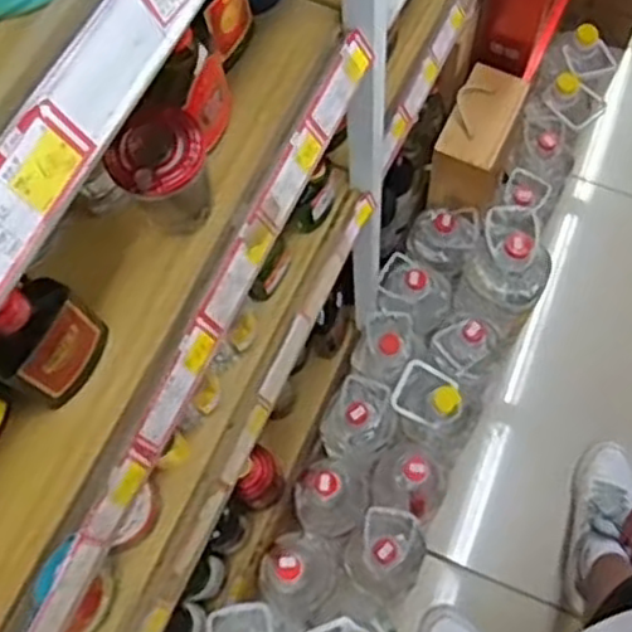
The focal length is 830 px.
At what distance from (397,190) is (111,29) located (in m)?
1.080

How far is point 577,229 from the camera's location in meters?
1.754

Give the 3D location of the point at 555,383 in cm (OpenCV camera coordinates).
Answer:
(57.9, 16.1, 199.7)

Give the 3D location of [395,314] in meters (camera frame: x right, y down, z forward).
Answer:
(0.138, -0.005, 1.425)

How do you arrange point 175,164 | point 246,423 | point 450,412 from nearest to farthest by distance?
point 175,164
point 246,423
point 450,412

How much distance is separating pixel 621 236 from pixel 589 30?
0.443m

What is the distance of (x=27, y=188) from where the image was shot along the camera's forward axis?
33.7 cm

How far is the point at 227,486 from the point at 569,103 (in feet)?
3.343

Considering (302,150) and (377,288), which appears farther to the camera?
(377,288)

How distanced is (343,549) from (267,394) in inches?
20.86

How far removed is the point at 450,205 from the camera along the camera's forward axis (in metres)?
1.487

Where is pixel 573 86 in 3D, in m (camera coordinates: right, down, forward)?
(0.485, -0.431, 1.497)

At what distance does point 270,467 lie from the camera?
1.338 m

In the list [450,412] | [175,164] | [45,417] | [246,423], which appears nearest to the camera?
[175,164]

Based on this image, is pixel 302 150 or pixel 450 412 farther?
pixel 450 412

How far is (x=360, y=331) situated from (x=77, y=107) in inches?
44.83

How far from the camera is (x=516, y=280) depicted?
1460mm

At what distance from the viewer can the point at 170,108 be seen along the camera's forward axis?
1.863 feet

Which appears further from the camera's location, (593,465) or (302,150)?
(593,465)

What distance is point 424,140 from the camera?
1429 millimetres

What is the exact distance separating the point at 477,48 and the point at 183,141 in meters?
0.971

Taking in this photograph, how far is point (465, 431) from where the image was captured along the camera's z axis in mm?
1386

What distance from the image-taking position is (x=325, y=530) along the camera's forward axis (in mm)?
1400
